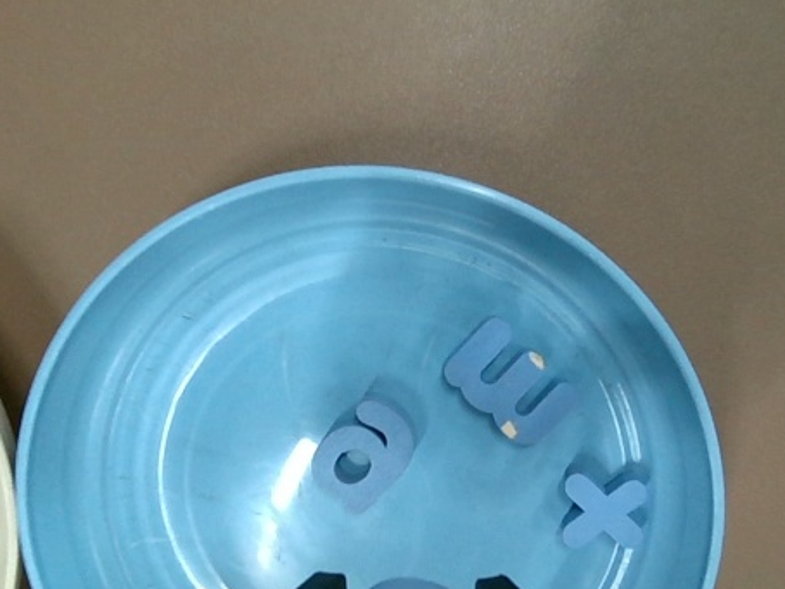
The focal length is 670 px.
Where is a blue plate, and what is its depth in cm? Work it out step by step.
Location: (306, 292)
Edge pixels: (24, 425), (708, 412)
Size in the image = √((708 − 24)² + (425 − 412)²) = 684 px
Real size ≈ 18.5 cm
Depth = focal length × real size / size in the image = 670 × 18.5 / 684 = 18.1 cm
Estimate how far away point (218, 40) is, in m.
0.188
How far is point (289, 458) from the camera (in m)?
0.209
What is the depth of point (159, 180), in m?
0.196
